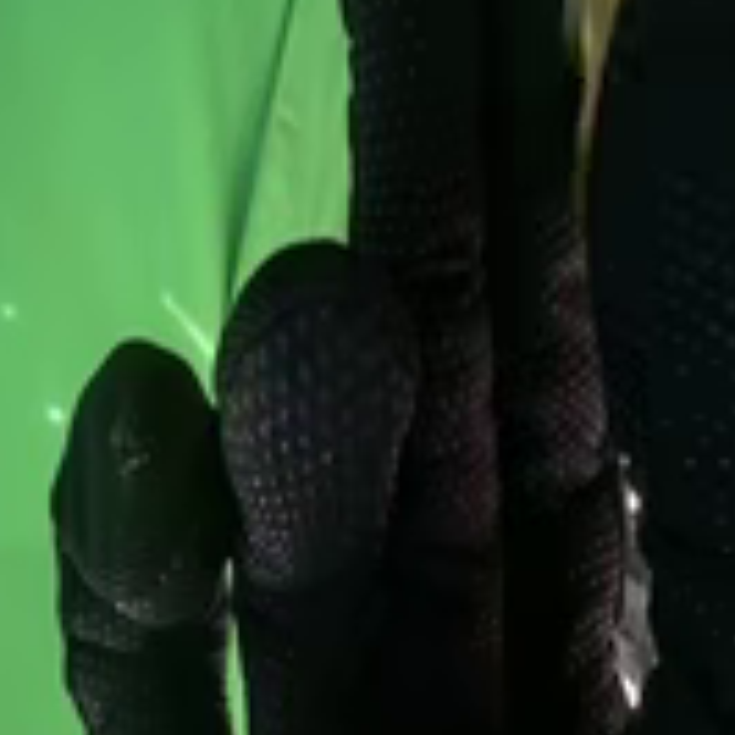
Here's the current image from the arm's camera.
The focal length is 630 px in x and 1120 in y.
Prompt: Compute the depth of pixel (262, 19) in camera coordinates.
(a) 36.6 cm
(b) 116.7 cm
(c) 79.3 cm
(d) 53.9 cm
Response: (b) 116.7 cm

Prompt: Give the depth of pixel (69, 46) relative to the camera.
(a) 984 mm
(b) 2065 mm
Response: (a) 984 mm

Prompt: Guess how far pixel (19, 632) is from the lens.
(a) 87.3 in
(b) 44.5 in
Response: (b) 44.5 in

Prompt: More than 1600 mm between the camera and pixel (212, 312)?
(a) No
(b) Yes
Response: (a) No

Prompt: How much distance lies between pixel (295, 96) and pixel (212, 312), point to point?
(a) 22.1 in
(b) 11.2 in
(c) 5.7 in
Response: (b) 11.2 in

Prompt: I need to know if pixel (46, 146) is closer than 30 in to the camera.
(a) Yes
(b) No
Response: (b) No

